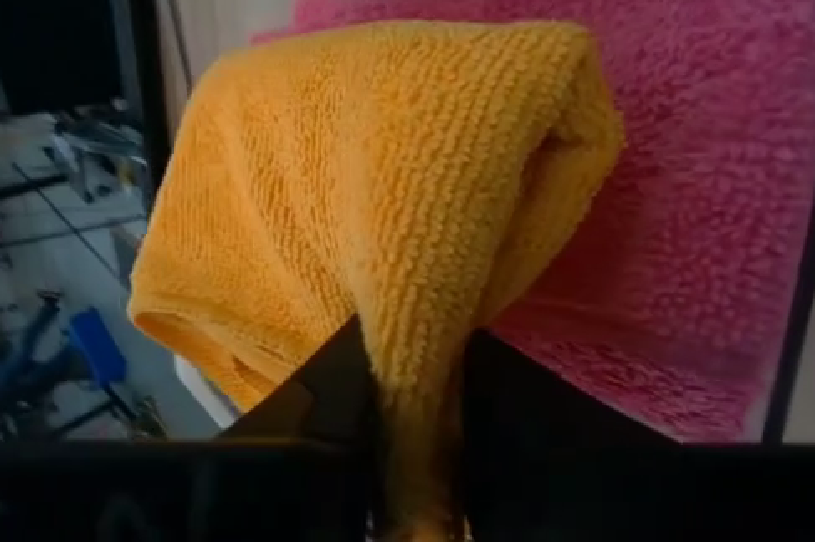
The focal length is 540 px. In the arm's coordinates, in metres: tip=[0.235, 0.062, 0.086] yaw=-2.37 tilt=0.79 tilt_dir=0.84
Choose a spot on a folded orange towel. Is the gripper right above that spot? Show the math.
Folded orange towel: at (379, 224)
Going straight down, the gripper lands at: (595, 232)
Offset right in the picture: about 0.005 m (as if seen from straight overhead; perspective puts the point's pixel left of the landing spot)
Offset up in the picture: about 0.030 m
Picture right, in the arm's axes = (cos(yaw), sin(yaw)) = (cos(-2.37), sin(-2.37)) = (-0.717, -0.697)
Picture up, in the arm's axes = (-sin(yaw), cos(yaw)) = (0.697, -0.717)
Move = offset right * picture right + offset up * picture up = 0.005 * (-0.717, -0.697) + 0.030 * (0.697, -0.717) = (0.017, -0.025) m
New position = tip + move = (0.235, 0.062) + (0.017, -0.025) = (0.252, 0.037) m
Distance to move = sqrt(0.017^2 + (-0.025)^2) = 0.030 m
Lined up (within 0.02 m)? 0.030 >= 0.02, so no
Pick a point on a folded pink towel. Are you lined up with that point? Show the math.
Folded pink towel: at (730, 191)
Going straight down, the gripper lands at: (595, 232)
Offset right in the picture: about 0.031 m
Offset up in the picture: about 0.019 m
Picture right, in the arm's axes = (cos(yaw), sin(yaw)) = (cos(-2.37), sin(-2.37)) = (-0.717, -0.697)
Picture up, in the arm's axes = (-sin(yaw), cos(yaw)) = (0.697, -0.717)
Move = offset right * picture right + offset up * picture up = 0.031 * (-0.717, -0.697) + 0.019 * (0.697, -0.717) = (-0.009, -0.035) m
New position = tip + move = (0.235, 0.062) + (-0.009, -0.035) = (0.226, 0.027) m
Distance to move = sqrt((-0.009)^2 + (-0.035)^2) = 0.036 m
Lined up (within 0.02 m)? 0.036 >= 0.02, so no
